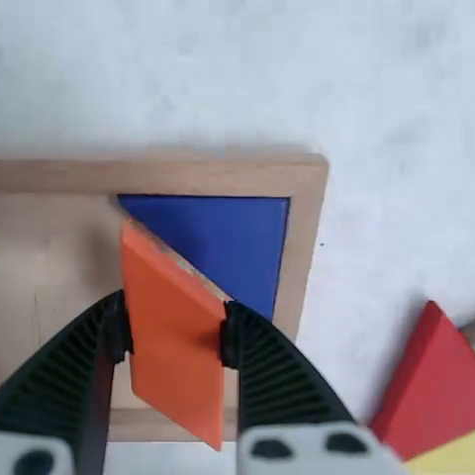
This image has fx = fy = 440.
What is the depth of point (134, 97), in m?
0.121
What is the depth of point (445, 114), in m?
0.126
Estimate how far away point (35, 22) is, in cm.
11.1
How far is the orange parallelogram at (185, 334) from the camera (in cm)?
12.9
